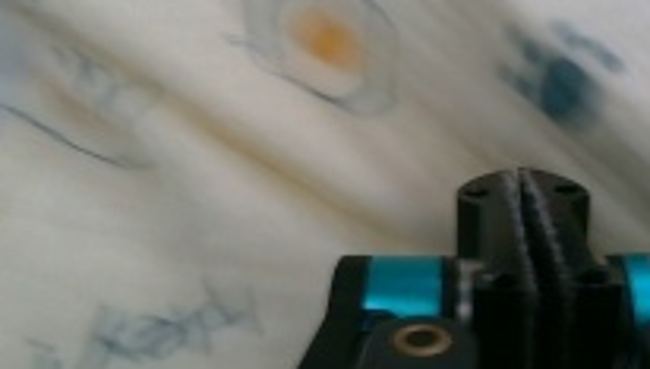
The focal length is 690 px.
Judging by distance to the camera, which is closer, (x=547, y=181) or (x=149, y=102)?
(x=547, y=181)

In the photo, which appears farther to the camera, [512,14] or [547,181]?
[512,14]

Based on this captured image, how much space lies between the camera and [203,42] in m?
0.15

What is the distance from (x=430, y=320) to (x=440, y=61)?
7.7 cm

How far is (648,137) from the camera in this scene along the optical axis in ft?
0.41

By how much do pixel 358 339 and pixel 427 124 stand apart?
0.201ft

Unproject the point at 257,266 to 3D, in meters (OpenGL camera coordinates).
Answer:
(-0.011, -0.014, -0.121)

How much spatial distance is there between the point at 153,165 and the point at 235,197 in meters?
0.02

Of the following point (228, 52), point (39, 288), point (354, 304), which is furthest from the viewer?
point (228, 52)

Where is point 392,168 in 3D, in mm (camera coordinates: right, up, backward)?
(13, 3, -128)

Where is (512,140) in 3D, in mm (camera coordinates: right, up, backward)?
(36, 9, -128)

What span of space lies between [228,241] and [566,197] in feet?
0.20

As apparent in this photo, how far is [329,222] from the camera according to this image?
0.12 metres

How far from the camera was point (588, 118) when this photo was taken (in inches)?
5.07

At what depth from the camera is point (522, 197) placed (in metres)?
0.10

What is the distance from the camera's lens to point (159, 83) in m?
0.14

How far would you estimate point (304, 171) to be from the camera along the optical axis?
5.10 inches

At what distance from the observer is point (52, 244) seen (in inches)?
5.02

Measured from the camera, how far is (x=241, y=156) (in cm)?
13.2

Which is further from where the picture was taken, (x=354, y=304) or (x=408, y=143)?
(x=408, y=143)

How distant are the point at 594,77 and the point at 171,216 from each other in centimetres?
8.6

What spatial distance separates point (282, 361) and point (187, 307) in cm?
1.9

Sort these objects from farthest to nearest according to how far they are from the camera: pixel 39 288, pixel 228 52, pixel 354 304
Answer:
pixel 228 52, pixel 39 288, pixel 354 304
